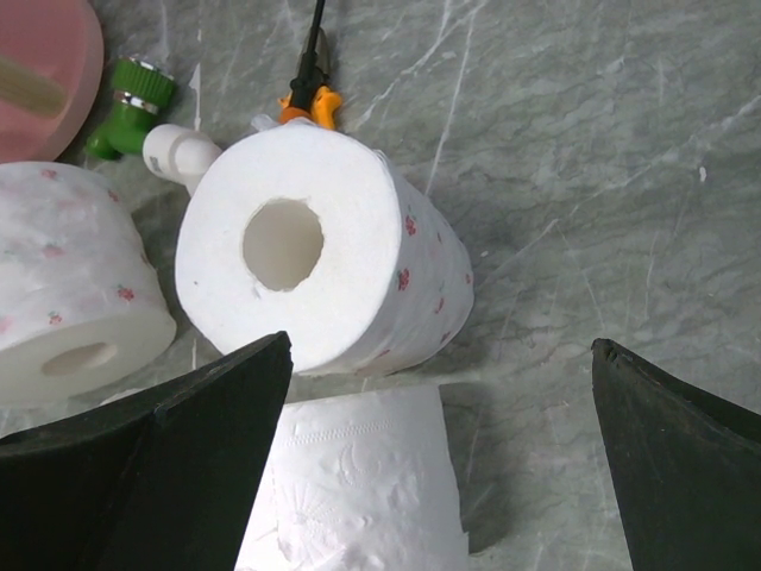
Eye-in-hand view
If the rose-dotted paper towel roll @ (56, 318) is nudged a bit to the left in the camera view, does the horizontal gap between it and the plain roll @ (357, 504) shrink? Answer: no
If the arm must stay on the far side of the rose-dotted paper towel roll @ (56, 318) from the plain roll @ (357, 504), which side of the rose-dotted paper towel roll @ (56, 318) should it be on, left or right? Answer: left
